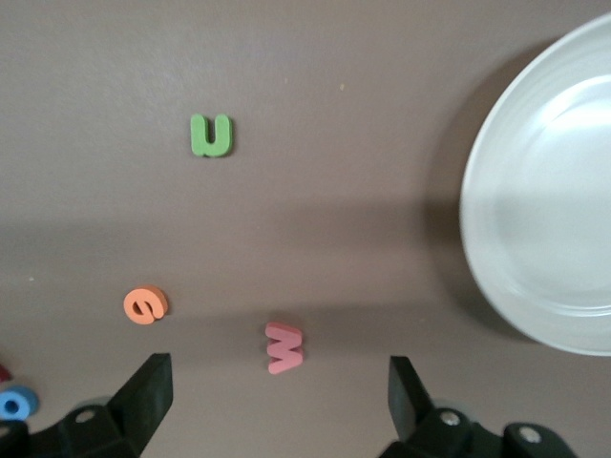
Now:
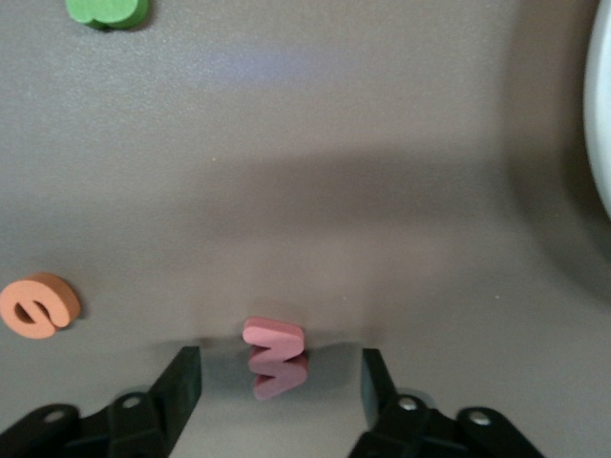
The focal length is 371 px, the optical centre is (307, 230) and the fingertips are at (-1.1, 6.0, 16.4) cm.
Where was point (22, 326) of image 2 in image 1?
[135, 316]
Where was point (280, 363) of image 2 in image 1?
[286, 351]
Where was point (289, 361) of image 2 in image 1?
[292, 349]
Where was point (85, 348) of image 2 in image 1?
[168, 333]
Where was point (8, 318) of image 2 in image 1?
[128, 310]
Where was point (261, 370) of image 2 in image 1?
[274, 354]
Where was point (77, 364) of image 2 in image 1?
[162, 342]
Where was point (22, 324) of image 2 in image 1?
[135, 315]
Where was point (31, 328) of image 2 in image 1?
[141, 318]
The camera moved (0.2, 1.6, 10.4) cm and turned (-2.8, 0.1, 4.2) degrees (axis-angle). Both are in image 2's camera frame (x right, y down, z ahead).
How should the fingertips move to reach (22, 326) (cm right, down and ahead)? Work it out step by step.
In image 1: (135, 316)
Lens distortion: small
Corrected for the turn = (135, 316) rotated by (2.8, -0.1, -4.2) degrees = (142, 309)
Disparity in x = 142 - 22 = 120 px
Pixels from centre = 142 - 307 = -165 px
Depth = (focal length × move right - pixels from centre × move ahead) / disparity = (371 × 0.2 - (-165) × 10.4) / 120 = (74.2 - (-1716)) / 120 = 1790.2 / 120 = 14.9 cm
Right of the camera ≈ -11.6 cm
Down from the camera ≈ 3.9 cm
Offset = (right, down, depth) - fingertips = (-11.6, 3.9, 14.9) - (-1.1, 6.0, 16.4) = (-10.5, -2.1, -1.5) cm
Is that point where the fingertips would close? no
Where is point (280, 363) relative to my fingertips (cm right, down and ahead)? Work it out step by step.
In image 1: (286, 351)
Lens distortion: small
Corrected for the turn = (286, 351) rotated by (2.8, -0.1, -4.2) degrees = (294, 332)
Disparity in y = 332 - 363 = -31 px
Pixels from centre = 332 - 230 = 102 px
Depth = (focal length × move down - pixels from centre × move ahead) / disparity = (371 × 1.6 - 102 × 10.4) / (-31) = (593.6 - 1060.8) / (-31) = -467.2 / (-31) = 15.1 cm
Right of the camera = (x - centre x) × depth / focal length = (280 - 307) × 15.1 / 371 = -1.1 cm
Down from the camera = (y - centre y) × depth / focal length = (363 - 230) × 15.1 / 371 = 5.4 cm
Offset = (right, down, depth) - fingertips = (-1.1, 5.4, 15.1) - (-1.1, 6.0, 16.4) = (0.0, -0.6, -1.3) cm
Is that point where the fingertips would close? yes
